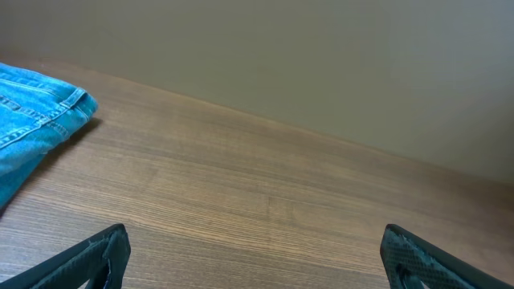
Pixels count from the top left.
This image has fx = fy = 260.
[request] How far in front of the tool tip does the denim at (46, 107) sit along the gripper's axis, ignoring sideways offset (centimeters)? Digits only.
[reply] 23.6
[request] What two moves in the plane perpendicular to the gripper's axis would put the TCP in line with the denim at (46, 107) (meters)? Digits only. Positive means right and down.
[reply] -0.261, 0.026
